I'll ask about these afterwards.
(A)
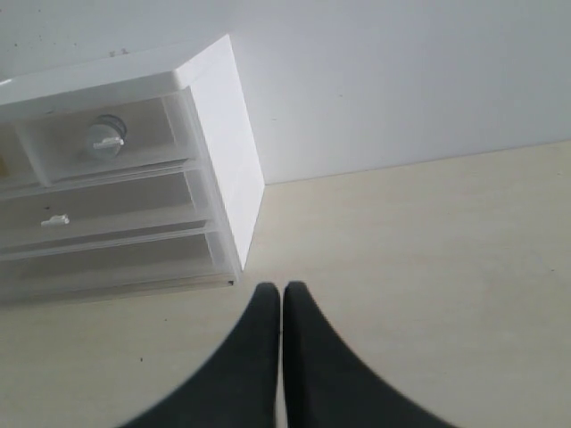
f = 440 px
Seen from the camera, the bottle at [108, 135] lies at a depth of 0.442 metres.
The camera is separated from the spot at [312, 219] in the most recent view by 0.593 metres.
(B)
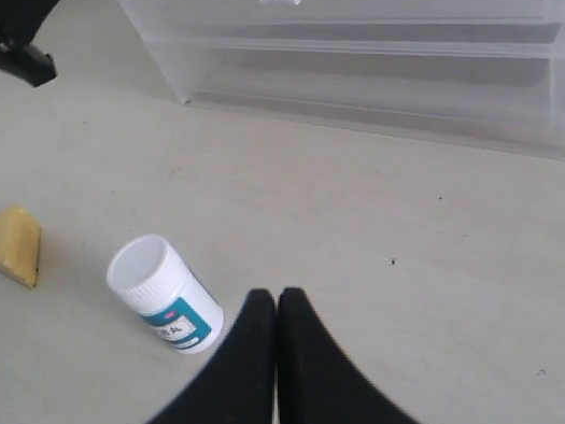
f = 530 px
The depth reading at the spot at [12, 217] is 0.430 metres.
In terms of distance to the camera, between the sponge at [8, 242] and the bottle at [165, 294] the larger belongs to the sponge.
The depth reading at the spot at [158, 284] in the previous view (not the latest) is 0.527 metres.
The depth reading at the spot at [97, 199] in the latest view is 0.461 metres.
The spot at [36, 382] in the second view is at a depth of 0.346 metres.
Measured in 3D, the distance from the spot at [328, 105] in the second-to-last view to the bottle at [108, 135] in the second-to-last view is 0.327 metres.
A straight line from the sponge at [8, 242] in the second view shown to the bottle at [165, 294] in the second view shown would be 0.211 metres long.
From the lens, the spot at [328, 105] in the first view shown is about 0.651 metres away.
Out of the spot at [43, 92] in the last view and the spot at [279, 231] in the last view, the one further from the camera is the spot at [43, 92] in the last view.
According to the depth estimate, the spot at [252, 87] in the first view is 0.646 metres from the camera.
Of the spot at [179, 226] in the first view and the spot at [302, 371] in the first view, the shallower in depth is the spot at [302, 371] in the first view.
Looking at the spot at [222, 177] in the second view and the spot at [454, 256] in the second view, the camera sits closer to the spot at [454, 256] in the second view.
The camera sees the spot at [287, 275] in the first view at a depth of 0.492 metres.
